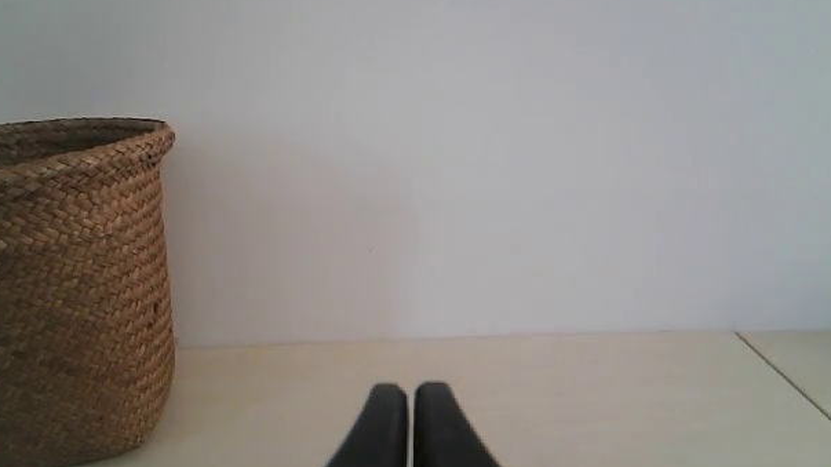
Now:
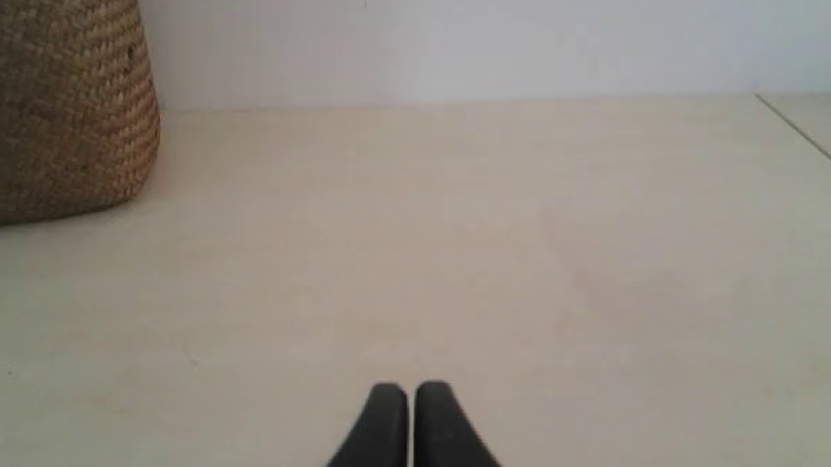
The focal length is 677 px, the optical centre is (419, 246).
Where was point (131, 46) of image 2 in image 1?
[157, 301]
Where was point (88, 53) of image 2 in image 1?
[119, 313]
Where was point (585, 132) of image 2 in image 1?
[578, 368]
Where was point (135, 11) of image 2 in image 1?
[164, 269]
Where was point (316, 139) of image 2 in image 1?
[321, 375]
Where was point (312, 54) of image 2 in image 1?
[321, 295]
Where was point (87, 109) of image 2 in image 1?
[111, 363]
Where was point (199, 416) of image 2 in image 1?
out of view
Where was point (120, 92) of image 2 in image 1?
[142, 345]
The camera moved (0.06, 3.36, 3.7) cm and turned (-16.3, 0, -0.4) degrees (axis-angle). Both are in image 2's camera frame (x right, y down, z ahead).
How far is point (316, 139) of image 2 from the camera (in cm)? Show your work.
Same point in image 1: (321, 375)
Lens distortion: small
Without the rotation = (321, 375) rotated by (16.3, 0, 0.4) degrees = (322, 180)
Disparity in y = 180 − 139 = 41 px
Pixels from centre = 180 − 246 = -66 px
Depth = (focal length × move down − pixels from centre × move ahead) ÷ disparity = (677 × 3.36 − (-66) × 3.7) ÷ 41 = (2274.72 − (-244.2)) ÷ 41 = 2518.92 ÷ 41 = 61.4 cm
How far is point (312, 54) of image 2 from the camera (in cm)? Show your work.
Same point in image 1: (321, 295)
Lens distortion: small
Without the rotation = (321, 295) rotated by (16.3, 0, 0.4) degrees = (319, 99)
Disparity in y = 99 − 54 = 45 px
Pixels from centre = 99 − 246 = -147 px
Depth = (focal length × move down − pixels from centre × move ahead) ÷ disparity = (677 × 3.36 − (-147) × 3.7) ÷ 45 = (2274.72 − (-543.9)) ÷ 45 = 2818.62 ÷ 45 = 62.6 cm
